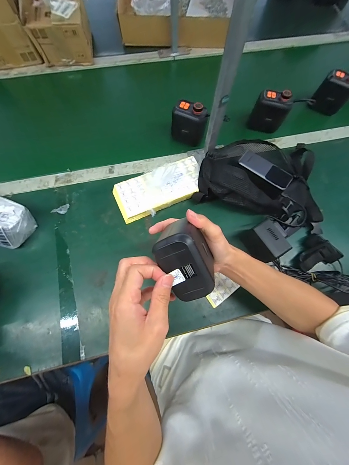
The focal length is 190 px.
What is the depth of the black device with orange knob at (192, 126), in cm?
50.3
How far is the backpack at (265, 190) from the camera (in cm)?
45.2
